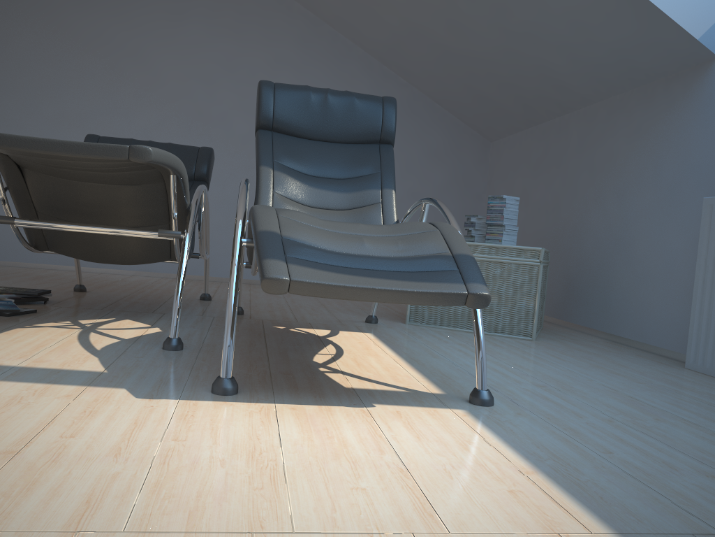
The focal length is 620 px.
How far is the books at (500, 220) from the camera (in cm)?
368.2
